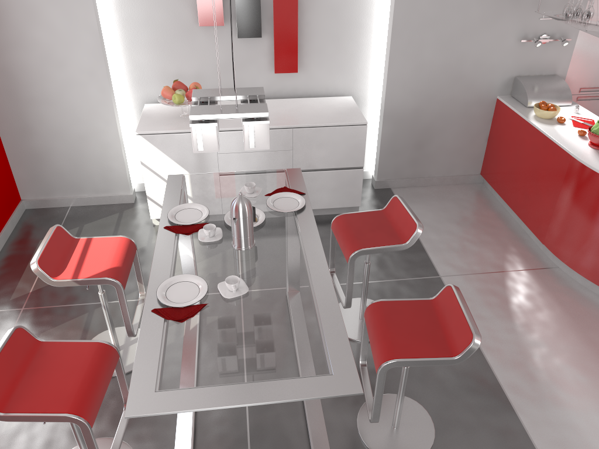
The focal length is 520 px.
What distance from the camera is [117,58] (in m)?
4.27

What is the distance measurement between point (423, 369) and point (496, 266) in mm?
1278

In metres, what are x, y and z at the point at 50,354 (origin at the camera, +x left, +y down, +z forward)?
(1.08, 0.57, 2.25)

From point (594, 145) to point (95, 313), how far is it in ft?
12.2

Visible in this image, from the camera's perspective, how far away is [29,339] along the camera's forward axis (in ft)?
7.47

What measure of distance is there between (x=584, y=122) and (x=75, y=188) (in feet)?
14.2

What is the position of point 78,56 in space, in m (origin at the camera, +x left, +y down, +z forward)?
(1.72, -1.31, 4.03)

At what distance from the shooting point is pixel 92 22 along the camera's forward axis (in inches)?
154

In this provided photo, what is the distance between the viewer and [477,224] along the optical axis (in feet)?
14.7

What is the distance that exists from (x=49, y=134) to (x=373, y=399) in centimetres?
349

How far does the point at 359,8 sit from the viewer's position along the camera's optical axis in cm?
430

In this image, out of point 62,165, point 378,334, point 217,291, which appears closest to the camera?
point 217,291

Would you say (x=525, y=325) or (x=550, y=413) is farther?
(x=525, y=325)

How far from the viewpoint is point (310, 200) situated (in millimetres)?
4459

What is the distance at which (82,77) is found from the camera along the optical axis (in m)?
4.12

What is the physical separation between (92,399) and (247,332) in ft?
2.31

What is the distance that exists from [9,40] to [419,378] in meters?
3.79

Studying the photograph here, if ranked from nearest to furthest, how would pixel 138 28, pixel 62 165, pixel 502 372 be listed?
pixel 502 372 → pixel 138 28 → pixel 62 165

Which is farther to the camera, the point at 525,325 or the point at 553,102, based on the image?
the point at 553,102

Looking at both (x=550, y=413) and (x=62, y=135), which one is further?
(x=62, y=135)

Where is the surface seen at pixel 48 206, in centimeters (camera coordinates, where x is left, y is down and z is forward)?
(227, -16, 468)

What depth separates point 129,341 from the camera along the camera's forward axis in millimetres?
3312

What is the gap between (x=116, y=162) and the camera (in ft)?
14.9
